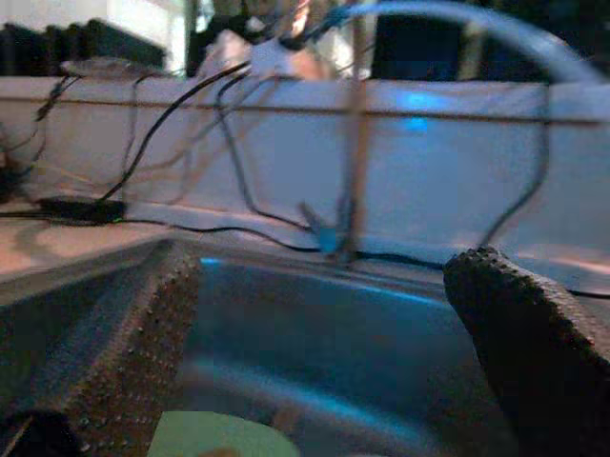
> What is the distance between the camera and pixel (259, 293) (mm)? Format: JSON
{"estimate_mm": 496}
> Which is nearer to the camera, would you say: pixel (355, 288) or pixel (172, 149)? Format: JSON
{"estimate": "pixel (355, 288)"}
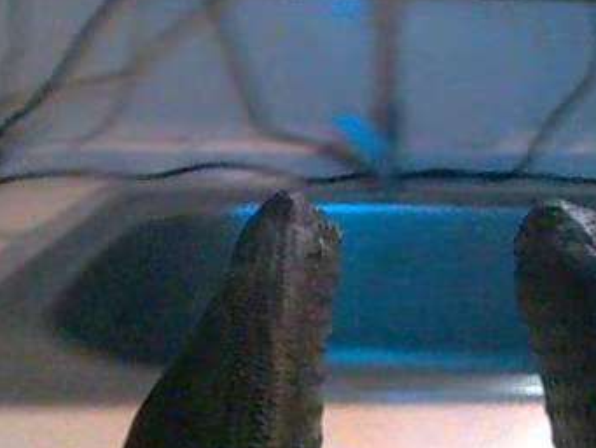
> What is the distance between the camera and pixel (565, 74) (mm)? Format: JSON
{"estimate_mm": 713}
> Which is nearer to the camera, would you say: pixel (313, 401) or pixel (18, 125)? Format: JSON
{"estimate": "pixel (313, 401)"}
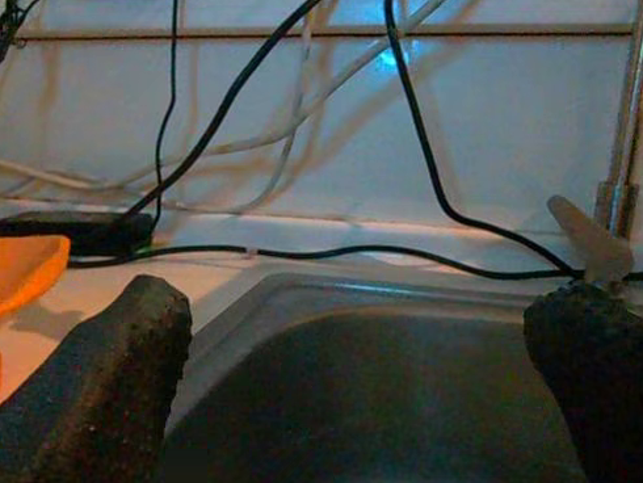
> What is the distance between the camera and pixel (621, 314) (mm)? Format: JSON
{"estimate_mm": 83}
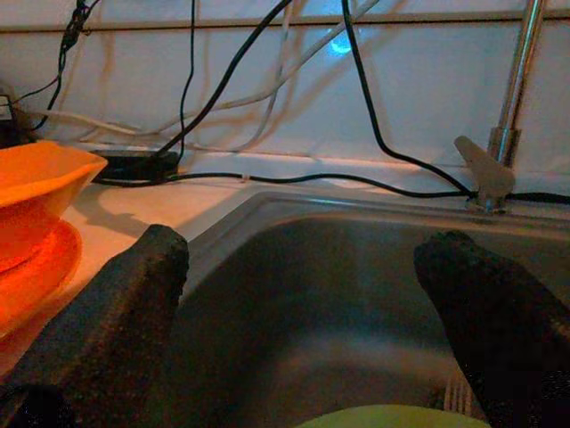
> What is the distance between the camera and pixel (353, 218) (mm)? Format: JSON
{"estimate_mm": 388}
